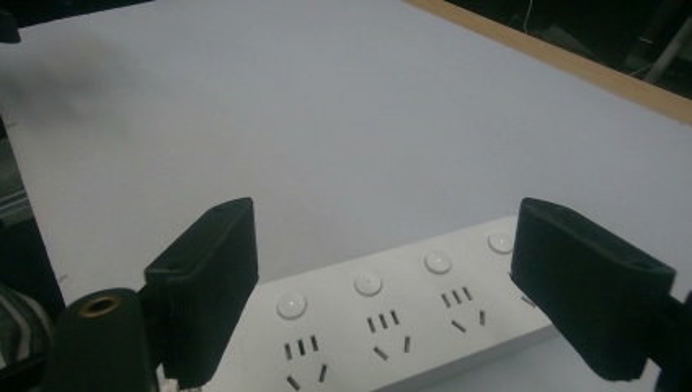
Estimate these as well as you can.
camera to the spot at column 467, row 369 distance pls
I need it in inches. 7 inches
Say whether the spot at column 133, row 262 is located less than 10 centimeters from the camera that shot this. No
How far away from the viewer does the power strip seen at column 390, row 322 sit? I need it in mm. 178 millimeters
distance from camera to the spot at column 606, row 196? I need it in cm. 28 centimeters
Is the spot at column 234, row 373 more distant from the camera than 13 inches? No
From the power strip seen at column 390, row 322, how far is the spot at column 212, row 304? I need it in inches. 5 inches
